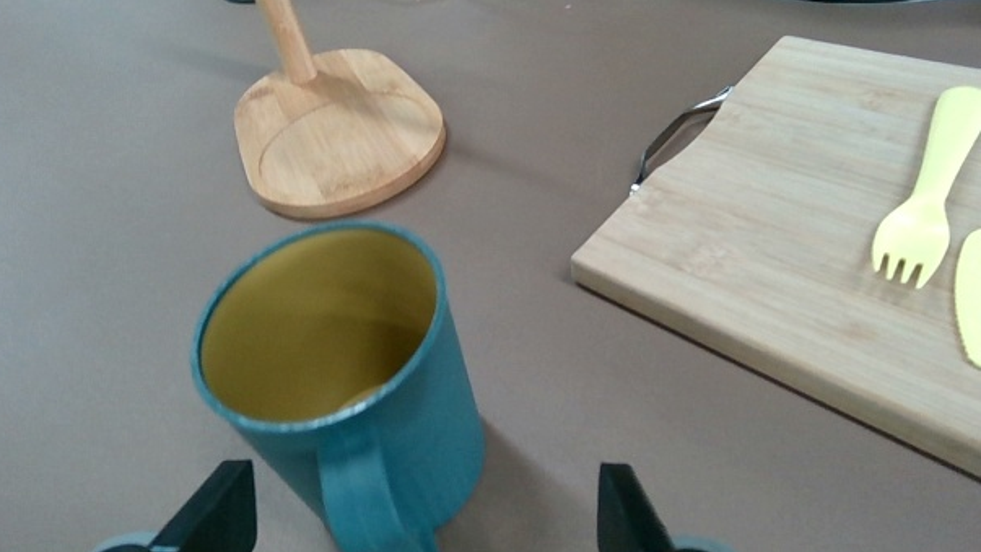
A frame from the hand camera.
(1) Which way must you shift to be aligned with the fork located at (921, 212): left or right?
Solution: Right
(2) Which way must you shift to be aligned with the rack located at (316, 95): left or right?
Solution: Left
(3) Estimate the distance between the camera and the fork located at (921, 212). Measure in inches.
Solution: ~10.9 in
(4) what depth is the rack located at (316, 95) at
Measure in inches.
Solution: ~19.0 in
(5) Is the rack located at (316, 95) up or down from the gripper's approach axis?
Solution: Up
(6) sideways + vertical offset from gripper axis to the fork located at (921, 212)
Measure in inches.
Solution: 8.3 in to the right / 3.0 in up
